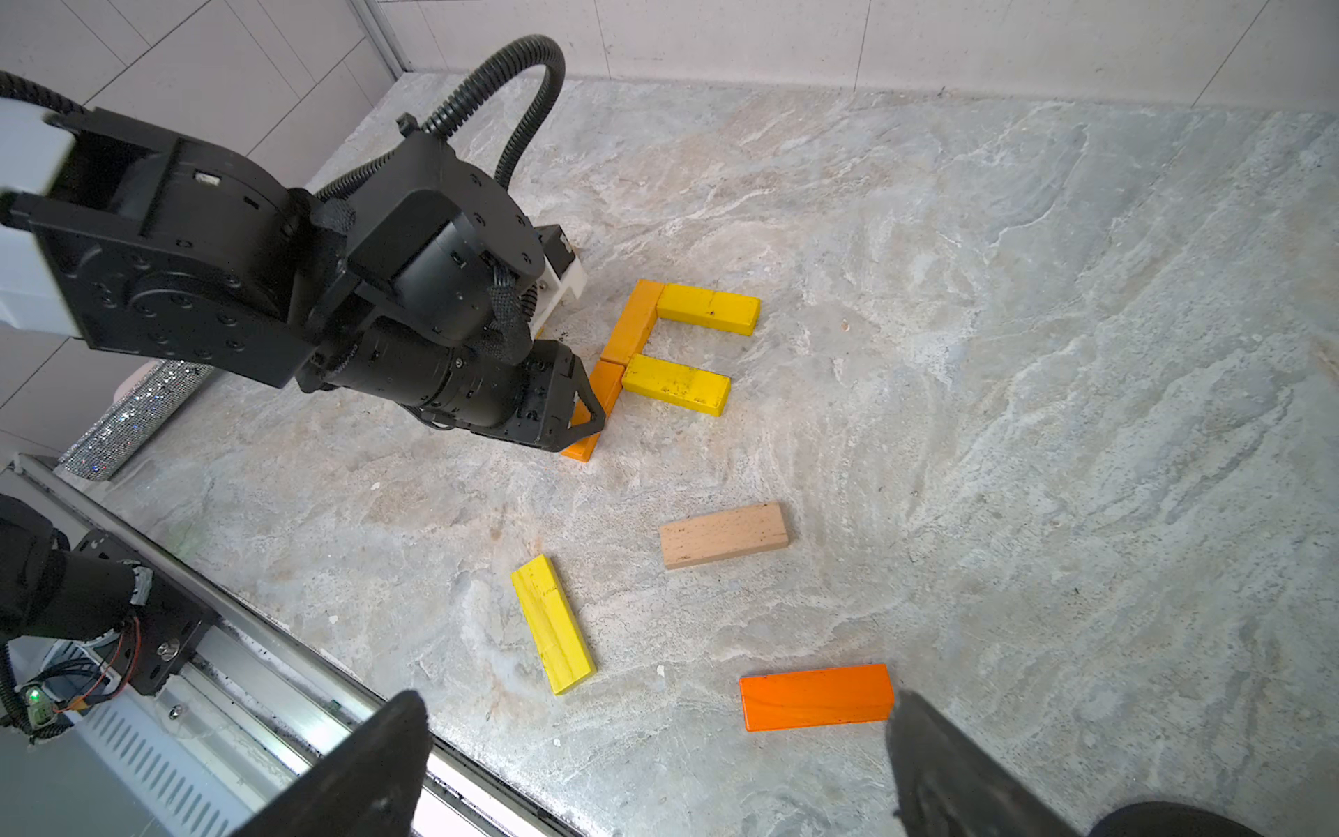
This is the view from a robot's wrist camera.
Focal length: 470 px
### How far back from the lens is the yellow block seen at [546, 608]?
34.0 centimetres

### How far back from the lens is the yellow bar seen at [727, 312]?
41.4 centimetres

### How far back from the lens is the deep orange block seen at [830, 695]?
28.7 centimetres

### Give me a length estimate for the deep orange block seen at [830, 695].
9.0 centimetres

